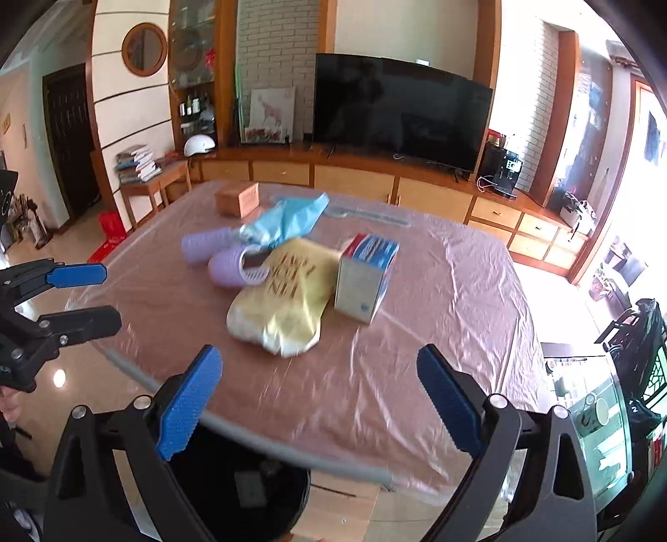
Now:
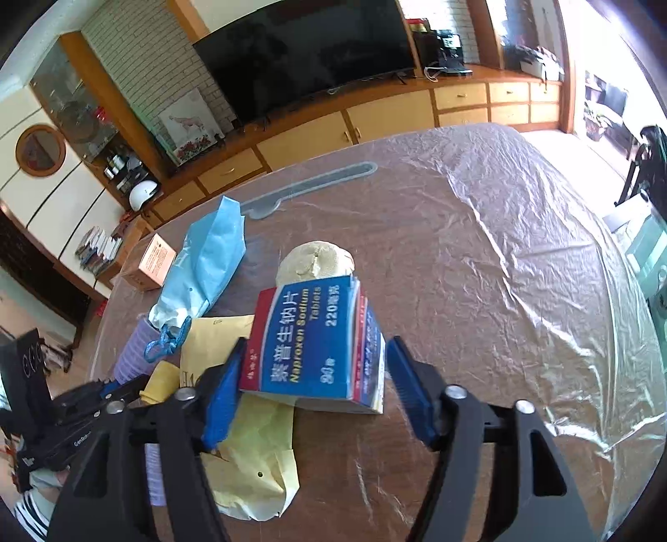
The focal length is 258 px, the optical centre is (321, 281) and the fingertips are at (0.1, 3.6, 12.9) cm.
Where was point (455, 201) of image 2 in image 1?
[444, 260]
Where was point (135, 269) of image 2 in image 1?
[233, 195]
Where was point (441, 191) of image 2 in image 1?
[439, 253]
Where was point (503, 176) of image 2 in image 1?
[478, 263]
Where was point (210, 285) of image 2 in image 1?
[289, 233]
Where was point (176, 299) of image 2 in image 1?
[265, 228]
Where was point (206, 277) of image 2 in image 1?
[290, 227]
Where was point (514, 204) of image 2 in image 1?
[476, 276]
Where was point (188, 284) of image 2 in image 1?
[276, 225]
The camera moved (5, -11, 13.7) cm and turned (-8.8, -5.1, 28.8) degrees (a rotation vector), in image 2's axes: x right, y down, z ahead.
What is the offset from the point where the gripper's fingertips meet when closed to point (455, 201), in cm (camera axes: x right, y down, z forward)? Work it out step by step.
In image 1: (444, 260)
Lens distortion: significant, but it mostly cancels in the depth
Corrected for the turn = (444, 260) rotated by (8.8, 5.1, -28.8) degrees = (440, 150)
Shift in y = 150 - 201 = -51 px
Pixels from centre = 150 - 281 = -131 px
Depth = (focal length * move down - pixels from centre * move ahead) / shift = (258 * (-11) - (-131) * 13.7) / (-51) = (-2838 - (-1794.7)) / (-51) = -1043.3 / (-51) = 20.5 cm
Right of the camera: about 12.1 cm
Down from the camera: about -7.4 cm
From the fingertips = (right, down, depth) - fingertips = (12.1, -7.4, 20.5) - (0.1, 3.6, 12.9) = (12.0, -11.0, 7.6) cm
If I closed now, would that point be between the fingertips? no
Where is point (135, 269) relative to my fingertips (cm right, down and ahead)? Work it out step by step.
In image 1: (233, 195)
Lens distortion: too large to triangulate
Depth by eye: about 25.7 cm
Right of the camera: about -23.0 cm
Down from the camera: about -1.4 cm
From the fingertips = (right, down, depth) - fingertips = (-23.0, -1.4, 25.7) - (0.1, 3.6, 12.9) = (-23.1, -5.0, 12.8) cm
If I closed now, would that point be between the fingertips? no
